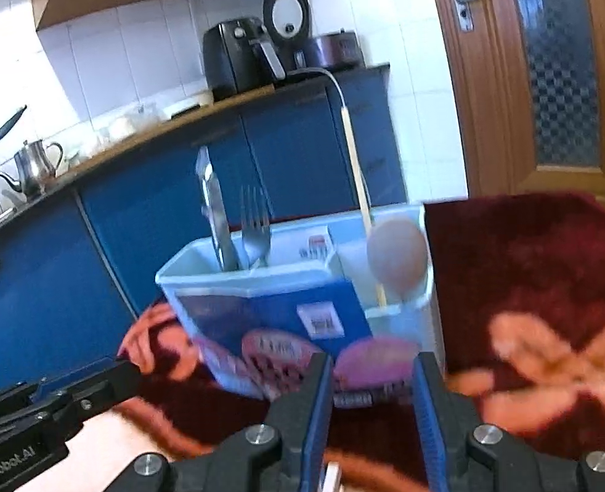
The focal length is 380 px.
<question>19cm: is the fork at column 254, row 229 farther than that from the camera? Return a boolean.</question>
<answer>True</answer>
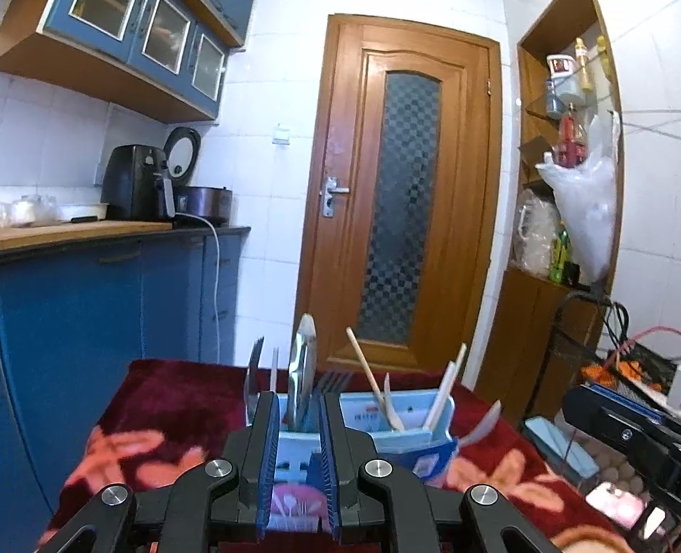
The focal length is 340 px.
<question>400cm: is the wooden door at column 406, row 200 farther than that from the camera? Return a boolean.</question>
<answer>False</answer>
